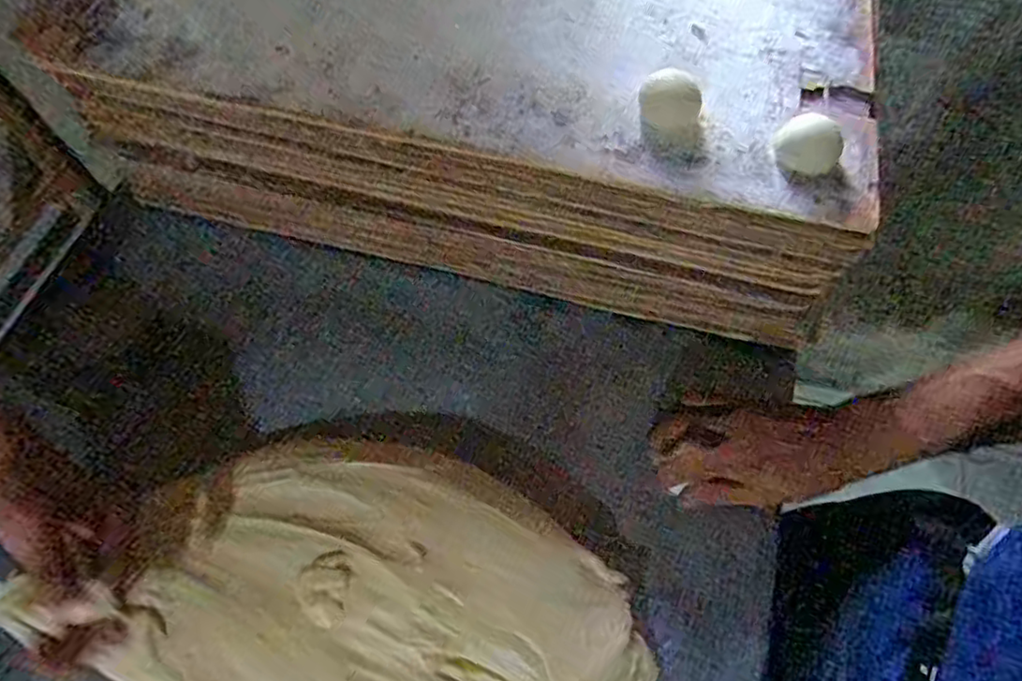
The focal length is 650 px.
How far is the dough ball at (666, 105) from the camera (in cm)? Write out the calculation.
Opposite edges: (670, 67), (670, 134)
Actual size ≈ 4.7 cm
Size in the image = 134 − 67 = 67 px
Distance = focal length × actual size ÷ size in the image = 650 × 4.7 ÷ 67 = 45.6 cm
